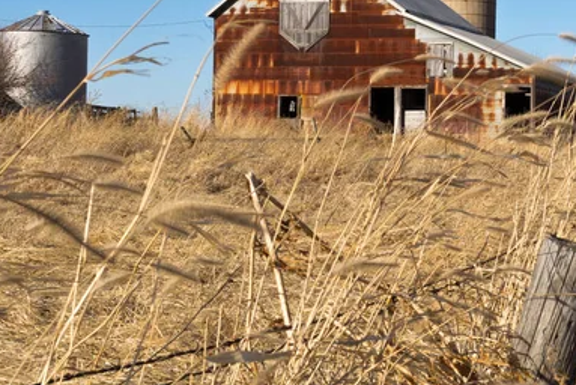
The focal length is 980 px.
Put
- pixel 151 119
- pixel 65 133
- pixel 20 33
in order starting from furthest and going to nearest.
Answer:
pixel 20 33 → pixel 151 119 → pixel 65 133

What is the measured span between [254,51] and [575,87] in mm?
19274

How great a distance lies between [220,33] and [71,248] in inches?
200

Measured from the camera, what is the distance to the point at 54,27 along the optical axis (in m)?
30.0

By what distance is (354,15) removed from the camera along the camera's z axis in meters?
21.7

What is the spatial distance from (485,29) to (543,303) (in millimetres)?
30822

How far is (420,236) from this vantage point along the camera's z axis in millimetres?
2783

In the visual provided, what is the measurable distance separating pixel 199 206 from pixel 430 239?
1.21 meters

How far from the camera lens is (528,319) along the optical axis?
2.82 metres

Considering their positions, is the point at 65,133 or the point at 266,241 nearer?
the point at 266,241

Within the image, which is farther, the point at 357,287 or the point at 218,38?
the point at 357,287

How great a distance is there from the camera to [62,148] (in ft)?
42.6

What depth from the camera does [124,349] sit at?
4564mm

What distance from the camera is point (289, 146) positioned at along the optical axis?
14.9 meters

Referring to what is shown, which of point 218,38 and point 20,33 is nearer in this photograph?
point 218,38

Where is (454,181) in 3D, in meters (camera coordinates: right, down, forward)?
(0.50, -0.03, 2.90)

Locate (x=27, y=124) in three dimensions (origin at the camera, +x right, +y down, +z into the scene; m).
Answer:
(-3.90, -1.03, 14.98)

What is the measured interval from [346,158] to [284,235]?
10586 mm

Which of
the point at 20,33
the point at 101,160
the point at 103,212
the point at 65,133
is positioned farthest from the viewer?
the point at 20,33

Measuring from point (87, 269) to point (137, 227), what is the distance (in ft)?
15.2

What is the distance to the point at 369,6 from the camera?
2160 cm

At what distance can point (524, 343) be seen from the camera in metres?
2.81

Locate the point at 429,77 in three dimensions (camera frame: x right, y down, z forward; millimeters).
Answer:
(3187, -2595, 21899)
